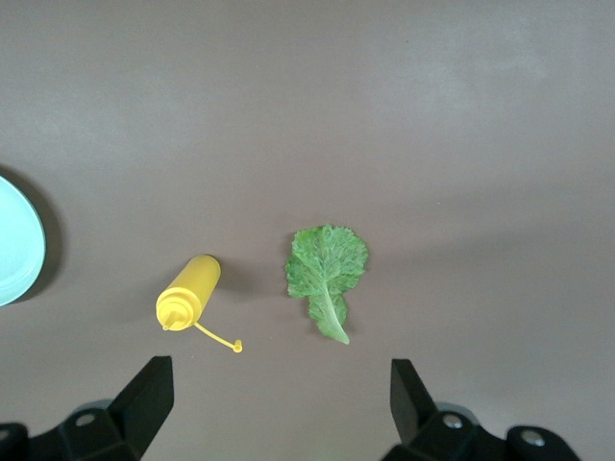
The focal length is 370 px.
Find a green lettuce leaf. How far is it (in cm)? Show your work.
Position in the image: (328, 268)
Edge pixels: (313, 321), (334, 227)
Apparent size = √((334 - 313)² + (321 - 227)²) = 96 px
Actual size ≈ 14.0 cm
Depth = focal length · actual size / apparent size = 370 · 14.0 / 96 = 54.0 cm
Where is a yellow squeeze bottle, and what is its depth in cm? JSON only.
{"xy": [189, 291], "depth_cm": 39.5}
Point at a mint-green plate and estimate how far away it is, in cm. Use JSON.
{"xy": [15, 246], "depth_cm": 49.2}
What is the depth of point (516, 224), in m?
0.55
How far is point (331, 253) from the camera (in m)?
0.52
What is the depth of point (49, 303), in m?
0.52
